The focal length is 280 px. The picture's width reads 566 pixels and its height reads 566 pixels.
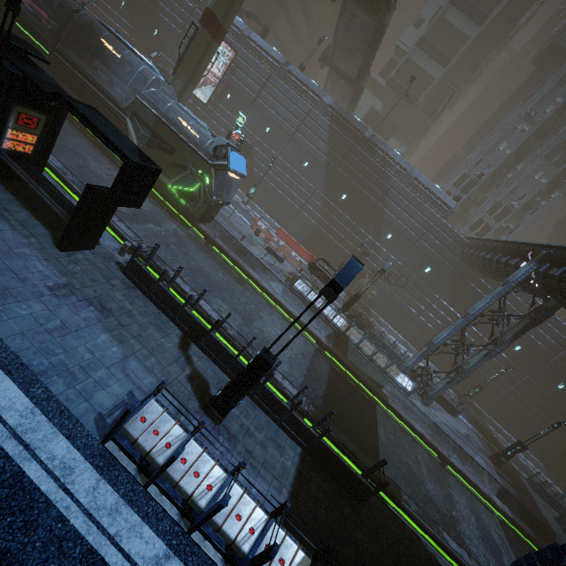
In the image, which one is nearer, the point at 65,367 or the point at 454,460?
the point at 65,367

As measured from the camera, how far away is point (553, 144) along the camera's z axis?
37.1m

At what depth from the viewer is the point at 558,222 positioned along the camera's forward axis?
52500 mm

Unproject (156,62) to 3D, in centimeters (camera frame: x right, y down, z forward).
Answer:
(-1528, -2675, 3431)

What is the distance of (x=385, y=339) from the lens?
2667cm

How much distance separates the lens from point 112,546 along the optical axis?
465cm

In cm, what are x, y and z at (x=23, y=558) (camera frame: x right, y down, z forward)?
(-365, 387, 398)

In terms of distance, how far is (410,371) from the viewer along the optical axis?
20.8m

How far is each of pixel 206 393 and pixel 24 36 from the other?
86.2 feet

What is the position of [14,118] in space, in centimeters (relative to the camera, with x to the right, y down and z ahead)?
(-795, -489, 838)

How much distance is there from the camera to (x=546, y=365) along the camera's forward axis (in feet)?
96.3

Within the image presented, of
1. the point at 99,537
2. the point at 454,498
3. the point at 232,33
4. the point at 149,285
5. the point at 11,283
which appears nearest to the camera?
the point at 99,537

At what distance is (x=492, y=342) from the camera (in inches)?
742

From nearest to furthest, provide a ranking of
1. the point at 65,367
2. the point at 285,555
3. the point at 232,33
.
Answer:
the point at 285,555 < the point at 65,367 < the point at 232,33

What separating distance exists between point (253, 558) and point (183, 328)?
616 centimetres

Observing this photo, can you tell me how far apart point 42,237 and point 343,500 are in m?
12.1

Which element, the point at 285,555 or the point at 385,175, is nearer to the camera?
the point at 285,555

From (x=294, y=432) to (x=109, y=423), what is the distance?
5383mm

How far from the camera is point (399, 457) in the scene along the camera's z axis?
14.7 m

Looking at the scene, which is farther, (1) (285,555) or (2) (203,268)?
(2) (203,268)

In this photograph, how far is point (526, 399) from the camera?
30.3m

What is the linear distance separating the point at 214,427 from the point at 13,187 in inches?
397

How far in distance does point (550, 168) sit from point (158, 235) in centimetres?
4880
